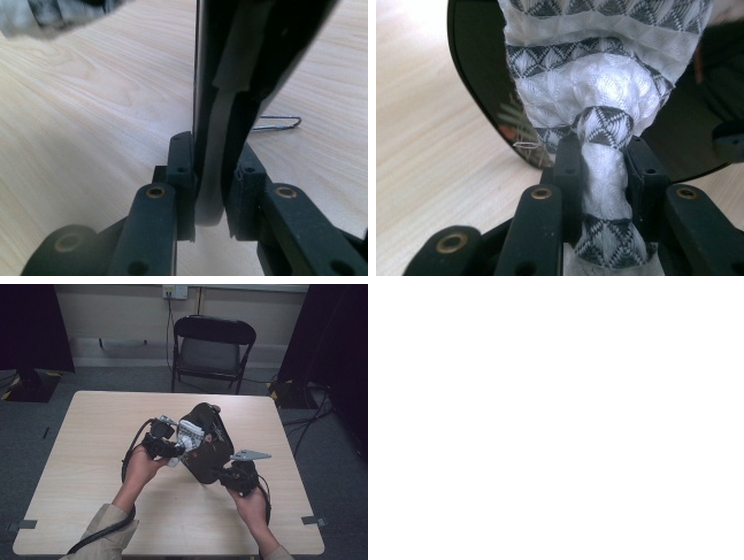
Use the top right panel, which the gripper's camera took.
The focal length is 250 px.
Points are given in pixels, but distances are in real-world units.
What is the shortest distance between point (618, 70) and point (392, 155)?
0.211 m

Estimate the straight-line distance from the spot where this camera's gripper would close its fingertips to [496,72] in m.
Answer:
0.076

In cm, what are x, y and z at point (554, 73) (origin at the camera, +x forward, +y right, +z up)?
(9.5, -0.2, 2.5)

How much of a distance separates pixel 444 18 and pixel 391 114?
128 millimetres

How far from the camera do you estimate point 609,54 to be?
0.090m

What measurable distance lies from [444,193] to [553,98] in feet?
0.520

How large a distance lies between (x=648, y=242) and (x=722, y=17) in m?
0.094

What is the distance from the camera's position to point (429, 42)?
0.272 meters

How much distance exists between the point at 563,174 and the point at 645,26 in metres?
0.057

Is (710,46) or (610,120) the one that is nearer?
(610,120)

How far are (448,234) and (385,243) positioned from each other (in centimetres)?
17.2

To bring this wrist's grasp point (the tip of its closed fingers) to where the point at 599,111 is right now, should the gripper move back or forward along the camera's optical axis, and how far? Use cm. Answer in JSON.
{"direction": "back", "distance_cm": 2.7}

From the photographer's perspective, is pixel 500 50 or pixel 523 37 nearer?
pixel 523 37

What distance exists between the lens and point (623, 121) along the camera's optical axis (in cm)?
8.5

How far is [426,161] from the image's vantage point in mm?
219

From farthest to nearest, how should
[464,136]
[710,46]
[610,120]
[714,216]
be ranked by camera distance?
[464,136]
[710,46]
[610,120]
[714,216]

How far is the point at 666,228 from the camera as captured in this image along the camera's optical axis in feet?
0.235

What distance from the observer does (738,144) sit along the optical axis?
146 mm

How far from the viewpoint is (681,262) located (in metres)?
0.062

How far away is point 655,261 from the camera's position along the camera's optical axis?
0.252 feet

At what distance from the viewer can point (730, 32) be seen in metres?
0.104

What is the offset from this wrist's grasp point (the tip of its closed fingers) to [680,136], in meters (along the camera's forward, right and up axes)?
(0.051, 0.064, 0.009)

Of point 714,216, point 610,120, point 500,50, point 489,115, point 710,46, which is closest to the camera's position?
point 714,216

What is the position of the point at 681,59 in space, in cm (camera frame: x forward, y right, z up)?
(9.0, 4.5, 2.9)

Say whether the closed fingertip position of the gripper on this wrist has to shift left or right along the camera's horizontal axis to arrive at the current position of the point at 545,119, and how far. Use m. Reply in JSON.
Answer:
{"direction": "left", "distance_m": 0.022}

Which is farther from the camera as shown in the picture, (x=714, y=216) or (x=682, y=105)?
(x=682, y=105)

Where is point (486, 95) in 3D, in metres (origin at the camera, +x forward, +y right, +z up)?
(0.161, -0.046, 0.027)
